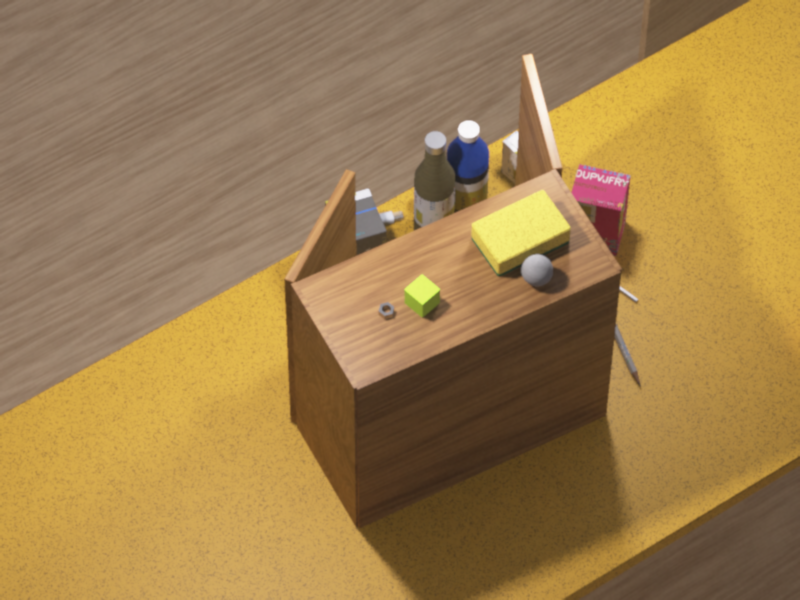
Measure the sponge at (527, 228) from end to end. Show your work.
Physical size ≈ 12.1 cm
Edge pixels: (481, 252), (560, 213)
Size in the image = √((560 − 481)² + (252 − 213)²) = 88 px
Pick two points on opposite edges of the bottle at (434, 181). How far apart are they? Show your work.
Physical size ≈ 5.8 cm
Edge pixels: (414, 181), (454, 181)
Size in the image = 454 − 414 = 40 px
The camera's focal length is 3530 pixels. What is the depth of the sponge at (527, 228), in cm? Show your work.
Depth = focal length × physical size / size in the image = 3530 × 12.1 / 88 = 485.4 cm
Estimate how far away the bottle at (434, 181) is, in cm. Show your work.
Depth = focal length × physical size / size in the image = 3530 × 5.8 / 40 = 511.9 cm
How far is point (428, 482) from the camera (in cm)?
499.8
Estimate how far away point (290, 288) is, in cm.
479.0
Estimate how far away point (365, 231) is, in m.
5.13
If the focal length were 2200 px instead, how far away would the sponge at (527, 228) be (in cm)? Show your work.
Depth = focal length × physical size / size in the image = 2200 × 12.1 / 88 = 302.5 cm
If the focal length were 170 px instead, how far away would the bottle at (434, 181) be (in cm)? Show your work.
Depth = focal length × physical size / size in the image = 170 × 5.8 / 40 = 24.6 cm
